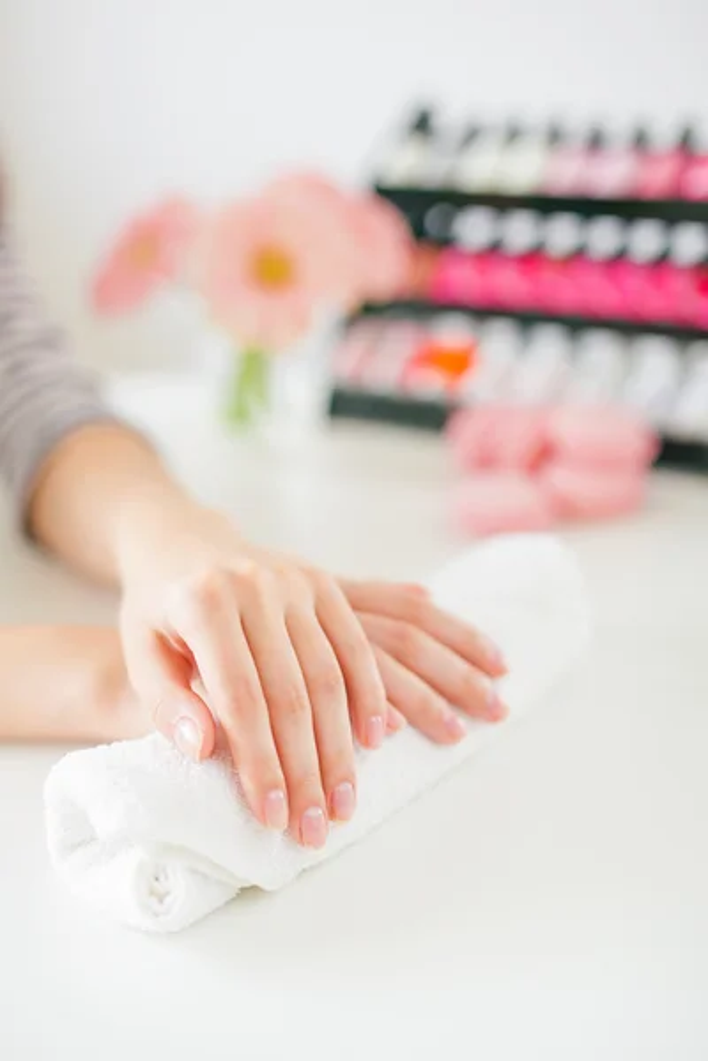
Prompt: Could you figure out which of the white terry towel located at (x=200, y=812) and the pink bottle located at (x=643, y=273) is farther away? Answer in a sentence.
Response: The pink bottle is the farther one.

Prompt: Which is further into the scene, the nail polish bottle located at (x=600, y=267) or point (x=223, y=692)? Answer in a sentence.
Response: The nail polish bottle located at (x=600, y=267) lies farther out.

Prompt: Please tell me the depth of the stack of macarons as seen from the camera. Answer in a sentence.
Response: I'd say 1.34 m.

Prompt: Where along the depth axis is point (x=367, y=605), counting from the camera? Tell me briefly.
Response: Around 1.01 m.

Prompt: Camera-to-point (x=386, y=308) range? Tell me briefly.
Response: 1.49 m or so.

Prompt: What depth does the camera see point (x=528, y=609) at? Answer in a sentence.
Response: It's about 1.06 m away.

